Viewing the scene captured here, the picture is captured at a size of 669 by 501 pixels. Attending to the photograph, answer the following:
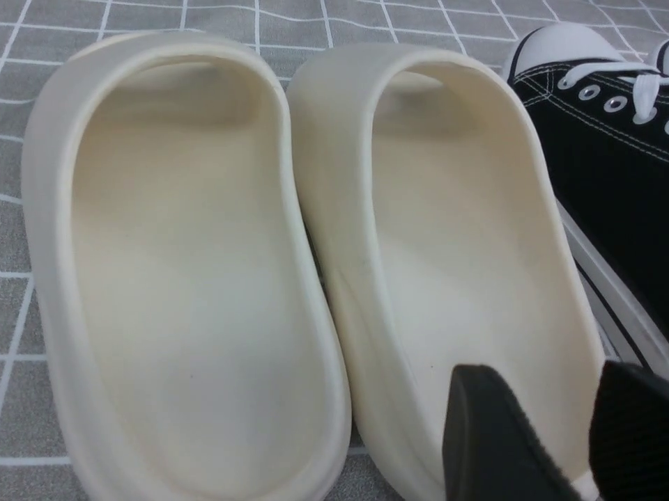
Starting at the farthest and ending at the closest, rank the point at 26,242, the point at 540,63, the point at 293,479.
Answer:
the point at 540,63 → the point at 26,242 → the point at 293,479

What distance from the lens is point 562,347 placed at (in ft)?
0.815

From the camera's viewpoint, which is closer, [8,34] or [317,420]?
[317,420]

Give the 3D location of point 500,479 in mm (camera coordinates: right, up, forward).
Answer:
(21, -29, 81)

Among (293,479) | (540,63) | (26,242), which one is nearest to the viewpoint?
(293,479)

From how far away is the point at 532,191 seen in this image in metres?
0.266

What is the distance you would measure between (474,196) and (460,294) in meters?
0.045

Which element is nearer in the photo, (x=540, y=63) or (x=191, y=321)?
(x=191, y=321)

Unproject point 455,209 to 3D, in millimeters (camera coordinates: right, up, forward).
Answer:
(54, 18, 283)

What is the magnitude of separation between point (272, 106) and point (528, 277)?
0.413 ft

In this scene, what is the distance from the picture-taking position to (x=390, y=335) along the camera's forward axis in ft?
0.679

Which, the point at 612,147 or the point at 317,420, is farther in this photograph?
the point at 612,147

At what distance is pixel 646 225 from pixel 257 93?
17.8 centimetres

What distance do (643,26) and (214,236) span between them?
51.4 cm

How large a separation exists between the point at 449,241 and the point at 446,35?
0.892 feet

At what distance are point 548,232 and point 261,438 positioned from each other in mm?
141

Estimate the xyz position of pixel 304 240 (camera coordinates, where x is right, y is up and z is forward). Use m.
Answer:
(-0.011, 0.004, 0.237)

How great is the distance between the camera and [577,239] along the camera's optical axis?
0.315 meters

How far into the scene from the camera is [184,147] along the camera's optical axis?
0.261 meters

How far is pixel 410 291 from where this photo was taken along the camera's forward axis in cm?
26.8

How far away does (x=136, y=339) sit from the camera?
0.224 metres

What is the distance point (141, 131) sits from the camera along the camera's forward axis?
0.850 feet

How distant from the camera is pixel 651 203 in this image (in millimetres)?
281
